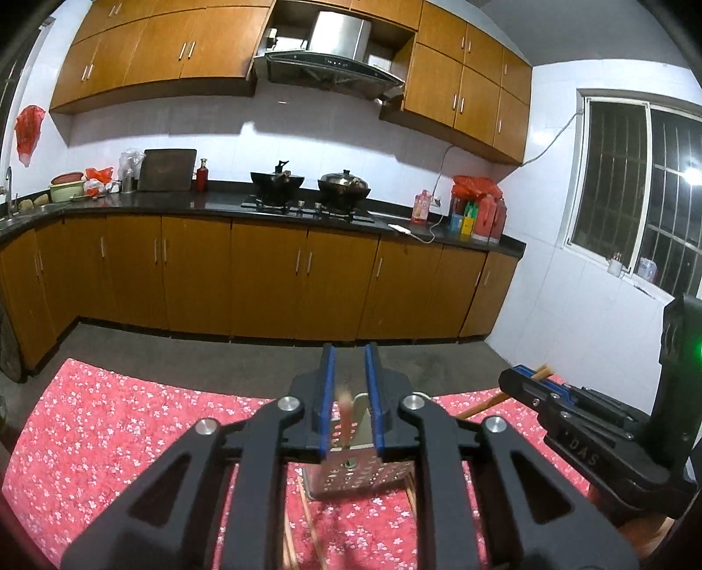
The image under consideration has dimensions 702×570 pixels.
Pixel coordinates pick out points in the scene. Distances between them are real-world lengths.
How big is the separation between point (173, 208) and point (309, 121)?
103.3 centimetres

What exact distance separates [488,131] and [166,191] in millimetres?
2210

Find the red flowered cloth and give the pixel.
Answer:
(132,421)

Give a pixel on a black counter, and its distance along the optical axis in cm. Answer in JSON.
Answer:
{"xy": [220, 204], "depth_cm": 122.2}

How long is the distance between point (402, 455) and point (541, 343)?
194.5 centimetres

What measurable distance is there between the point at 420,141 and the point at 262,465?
6.913 feet

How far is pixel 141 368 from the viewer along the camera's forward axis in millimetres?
1009

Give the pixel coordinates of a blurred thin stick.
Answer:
(345, 412)

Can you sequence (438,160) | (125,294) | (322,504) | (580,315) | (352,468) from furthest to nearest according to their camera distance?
(438,160) → (580,315) → (125,294) → (322,504) → (352,468)

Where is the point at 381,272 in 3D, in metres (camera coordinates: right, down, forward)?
(0.172, -0.076, 1.458)

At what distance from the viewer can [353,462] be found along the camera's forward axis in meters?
0.217

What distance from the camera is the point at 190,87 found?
3.463ft

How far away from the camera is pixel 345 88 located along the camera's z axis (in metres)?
1.382

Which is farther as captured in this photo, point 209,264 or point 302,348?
point 302,348

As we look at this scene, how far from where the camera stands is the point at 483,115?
140.7 centimetres

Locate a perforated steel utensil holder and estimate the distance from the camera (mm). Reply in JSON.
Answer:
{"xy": [358, 476], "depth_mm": 239}

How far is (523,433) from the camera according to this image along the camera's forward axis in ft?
1.280

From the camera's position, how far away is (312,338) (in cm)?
153.7

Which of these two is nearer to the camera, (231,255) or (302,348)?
(231,255)

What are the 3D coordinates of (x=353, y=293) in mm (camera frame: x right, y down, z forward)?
(20, 39, 1473)

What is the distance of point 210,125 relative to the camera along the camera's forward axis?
1.354 m
